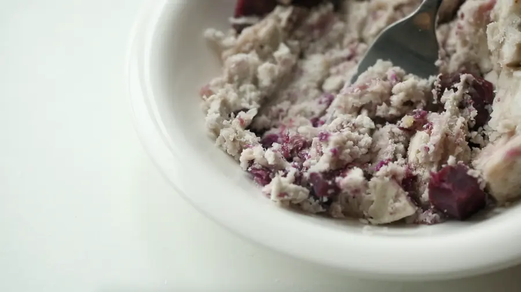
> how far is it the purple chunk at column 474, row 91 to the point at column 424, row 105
1.6 cm
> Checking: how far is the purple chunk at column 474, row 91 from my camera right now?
22.4 cm
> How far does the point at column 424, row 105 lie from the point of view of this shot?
23.0 cm
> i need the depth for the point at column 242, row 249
22.6 cm
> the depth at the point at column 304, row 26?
26.4 cm
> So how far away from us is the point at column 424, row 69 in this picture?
24.1 cm
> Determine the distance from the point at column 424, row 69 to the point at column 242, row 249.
8.5 cm
